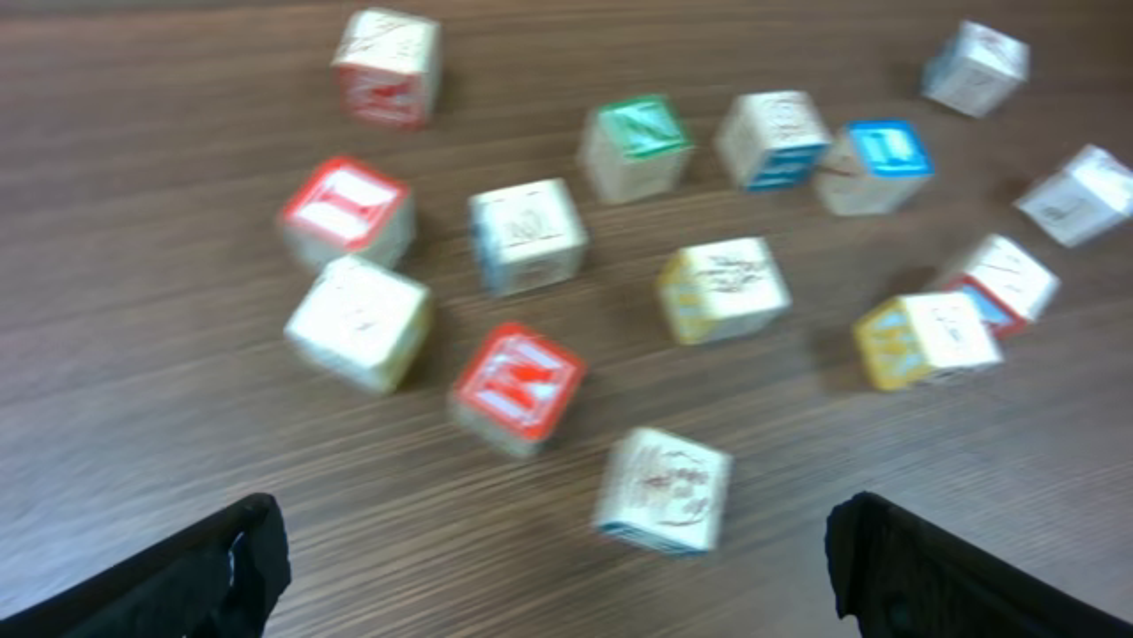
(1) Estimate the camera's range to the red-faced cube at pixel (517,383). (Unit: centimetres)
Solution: Roughly 18.0 cm.
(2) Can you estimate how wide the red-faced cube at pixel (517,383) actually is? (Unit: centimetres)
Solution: The red-faced cube at pixel (517,383): about 3.3 cm.
